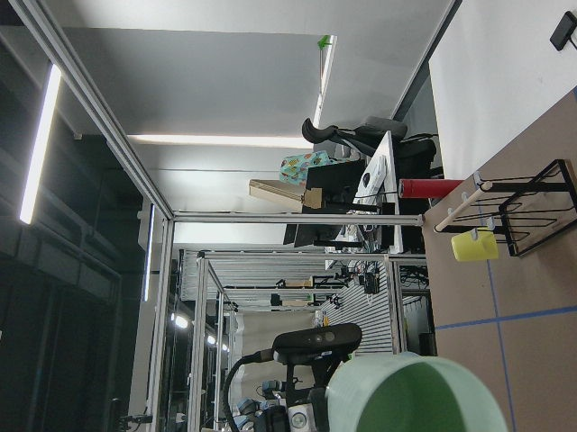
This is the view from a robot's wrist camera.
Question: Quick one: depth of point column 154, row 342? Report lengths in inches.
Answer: 52.1 inches.

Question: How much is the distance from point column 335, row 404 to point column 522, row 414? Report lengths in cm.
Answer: 92.0 centimeters.

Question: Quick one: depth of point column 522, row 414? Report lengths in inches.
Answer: 36.8 inches.

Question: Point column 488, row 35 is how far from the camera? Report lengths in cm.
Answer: 127.9 centimeters.

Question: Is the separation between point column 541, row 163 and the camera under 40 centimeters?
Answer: Nope.

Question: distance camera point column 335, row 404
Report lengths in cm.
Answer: 24.2 centimeters.

